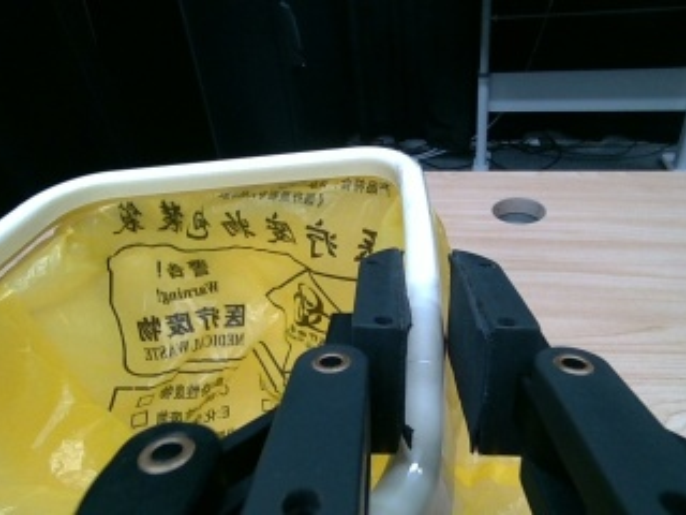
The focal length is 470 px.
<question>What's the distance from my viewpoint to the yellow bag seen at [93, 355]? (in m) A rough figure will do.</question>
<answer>0.21</answer>
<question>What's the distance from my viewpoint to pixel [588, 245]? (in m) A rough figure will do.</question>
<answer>0.37</answer>
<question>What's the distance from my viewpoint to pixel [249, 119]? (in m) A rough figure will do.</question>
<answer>1.51</answer>
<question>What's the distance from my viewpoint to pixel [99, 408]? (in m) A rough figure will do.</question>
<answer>0.21</answer>
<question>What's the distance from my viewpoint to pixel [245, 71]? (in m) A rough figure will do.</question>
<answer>1.43</answer>
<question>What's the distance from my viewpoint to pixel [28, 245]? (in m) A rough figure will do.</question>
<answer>0.20</answer>
